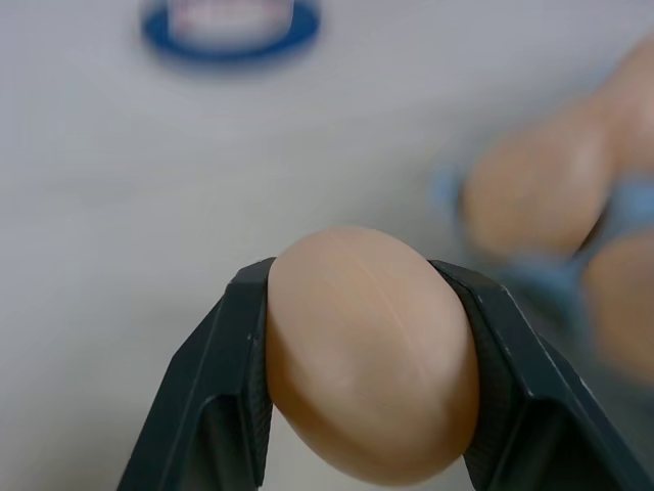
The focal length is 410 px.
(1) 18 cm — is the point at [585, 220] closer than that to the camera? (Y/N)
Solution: Y
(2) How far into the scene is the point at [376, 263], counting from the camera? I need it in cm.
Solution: 7.5
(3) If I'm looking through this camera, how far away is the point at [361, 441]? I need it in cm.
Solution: 6.4
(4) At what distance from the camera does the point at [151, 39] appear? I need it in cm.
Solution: 29.2
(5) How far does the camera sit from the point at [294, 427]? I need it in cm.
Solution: 7.2
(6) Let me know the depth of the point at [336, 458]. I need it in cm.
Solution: 6.8
